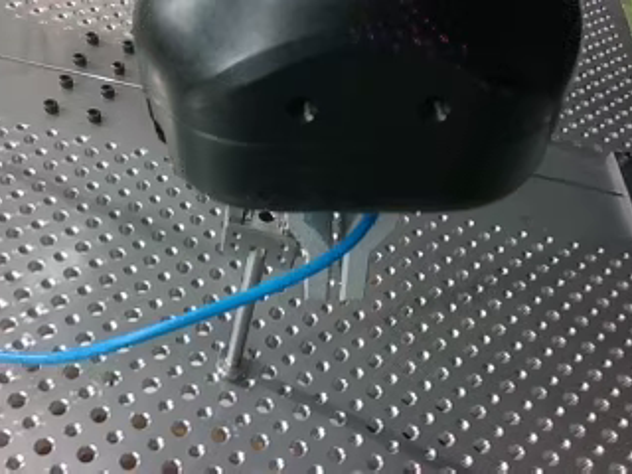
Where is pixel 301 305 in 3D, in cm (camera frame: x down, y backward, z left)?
(4.0, -35.1, 0.9)

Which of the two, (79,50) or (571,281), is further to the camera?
(79,50)

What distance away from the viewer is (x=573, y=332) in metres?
0.39

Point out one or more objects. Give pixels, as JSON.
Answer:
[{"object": "thin post", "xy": [245, 315]}]

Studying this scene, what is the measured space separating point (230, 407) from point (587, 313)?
0.801ft

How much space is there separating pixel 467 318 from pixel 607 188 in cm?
20.1

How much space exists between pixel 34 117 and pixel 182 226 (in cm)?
14.3

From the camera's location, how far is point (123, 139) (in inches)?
16.26

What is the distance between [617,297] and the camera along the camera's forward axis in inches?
16.24

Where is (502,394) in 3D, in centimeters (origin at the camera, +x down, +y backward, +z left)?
(9.0, -34.4, -10.6)

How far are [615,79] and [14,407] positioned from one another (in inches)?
23.68

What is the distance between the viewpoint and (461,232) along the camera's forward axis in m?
0.42

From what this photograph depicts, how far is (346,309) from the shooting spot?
0.36 meters

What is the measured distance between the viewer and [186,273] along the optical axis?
347 mm

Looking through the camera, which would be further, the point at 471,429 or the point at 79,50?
the point at 79,50

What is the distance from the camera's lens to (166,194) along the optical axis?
38.0cm

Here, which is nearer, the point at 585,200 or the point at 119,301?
the point at 119,301

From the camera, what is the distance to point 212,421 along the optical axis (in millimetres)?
296
